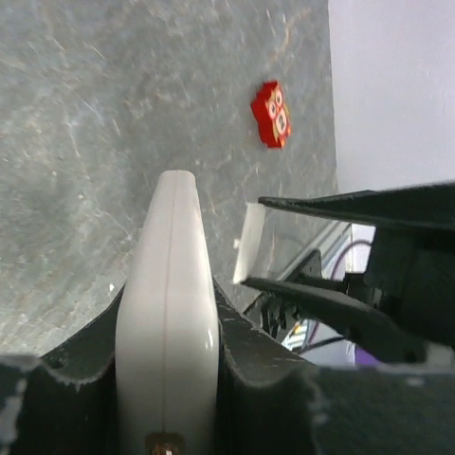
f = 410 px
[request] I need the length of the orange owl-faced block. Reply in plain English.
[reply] End to end, the orange owl-faced block spans about 2.9 inches.
